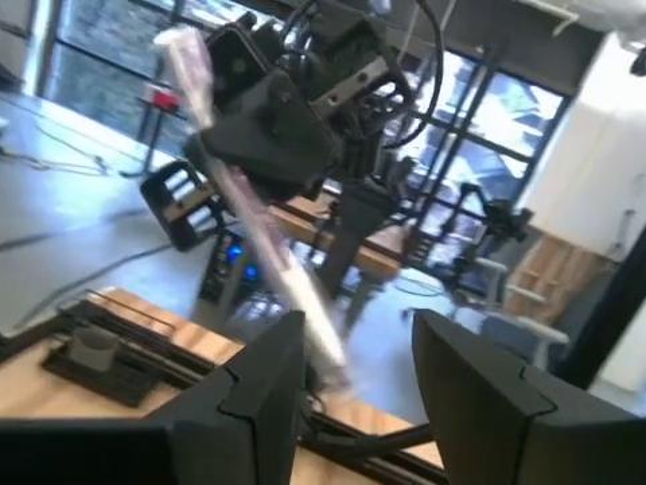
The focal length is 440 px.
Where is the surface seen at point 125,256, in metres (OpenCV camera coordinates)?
(-1.298, 0.094, 2.864)

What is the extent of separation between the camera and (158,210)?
295 mm

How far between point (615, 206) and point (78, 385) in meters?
4.468

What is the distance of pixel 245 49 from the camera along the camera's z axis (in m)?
0.273

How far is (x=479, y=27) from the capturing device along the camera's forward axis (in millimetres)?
3887

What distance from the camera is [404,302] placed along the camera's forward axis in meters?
4.036

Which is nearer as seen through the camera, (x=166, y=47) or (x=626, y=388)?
(x=166, y=47)

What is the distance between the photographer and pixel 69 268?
96.86 inches

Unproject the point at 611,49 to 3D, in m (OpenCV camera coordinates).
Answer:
(2.450, -1.639, 3.665)

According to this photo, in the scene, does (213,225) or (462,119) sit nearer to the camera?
(213,225)

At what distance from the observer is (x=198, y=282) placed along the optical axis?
2927 mm

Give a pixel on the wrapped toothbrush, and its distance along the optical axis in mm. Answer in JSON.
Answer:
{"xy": [250, 214], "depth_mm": 211}

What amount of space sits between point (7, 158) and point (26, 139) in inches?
24.81

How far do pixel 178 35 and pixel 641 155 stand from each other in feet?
14.920

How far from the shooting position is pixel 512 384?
67 millimetres

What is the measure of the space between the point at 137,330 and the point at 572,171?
4.205 m

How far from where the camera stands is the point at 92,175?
4.004 m

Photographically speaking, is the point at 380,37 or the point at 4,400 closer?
the point at 380,37
